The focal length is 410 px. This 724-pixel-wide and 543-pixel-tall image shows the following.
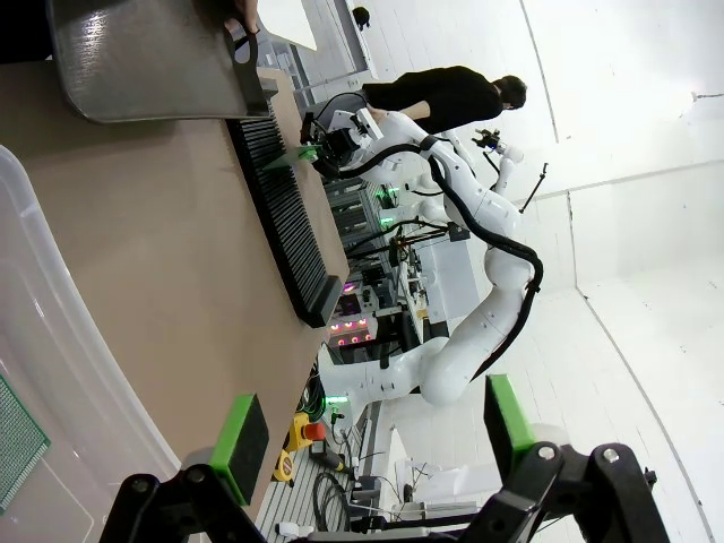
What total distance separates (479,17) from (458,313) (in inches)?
119.19

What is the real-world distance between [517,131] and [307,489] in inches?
161.99

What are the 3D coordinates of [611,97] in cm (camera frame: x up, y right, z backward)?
(197.5, 274.5, -362.0)

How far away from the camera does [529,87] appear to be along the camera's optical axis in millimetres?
3729

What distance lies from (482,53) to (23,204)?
4371 millimetres

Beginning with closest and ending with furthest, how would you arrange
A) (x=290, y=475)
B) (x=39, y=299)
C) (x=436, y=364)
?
(x=39, y=299) < (x=290, y=475) < (x=436, y=364)

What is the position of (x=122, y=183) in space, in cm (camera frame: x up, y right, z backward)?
(10.0, -25.6, -38.0)

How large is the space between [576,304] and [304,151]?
4596mm

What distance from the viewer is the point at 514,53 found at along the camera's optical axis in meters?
3.594

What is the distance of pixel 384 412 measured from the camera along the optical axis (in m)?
4.016

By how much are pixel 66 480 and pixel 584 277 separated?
5.365 m

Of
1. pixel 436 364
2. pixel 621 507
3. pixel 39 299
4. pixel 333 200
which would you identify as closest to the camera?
pixel 621 507

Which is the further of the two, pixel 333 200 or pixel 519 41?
pixel 519 41

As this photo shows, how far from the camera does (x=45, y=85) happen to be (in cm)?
27.4

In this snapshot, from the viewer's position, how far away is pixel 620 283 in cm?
449.9

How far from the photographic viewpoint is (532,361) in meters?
3.931

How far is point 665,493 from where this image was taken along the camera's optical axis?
2.019m

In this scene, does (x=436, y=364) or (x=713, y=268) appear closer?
(x=436, y=364)

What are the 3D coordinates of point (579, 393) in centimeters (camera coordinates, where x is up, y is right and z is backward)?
(-105.8, 199.5, -329.1)

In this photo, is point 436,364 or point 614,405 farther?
point 614,405

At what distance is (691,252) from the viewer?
4277 millimetres

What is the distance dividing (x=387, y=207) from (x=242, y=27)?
2340 mm

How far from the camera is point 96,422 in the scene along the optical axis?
237mm
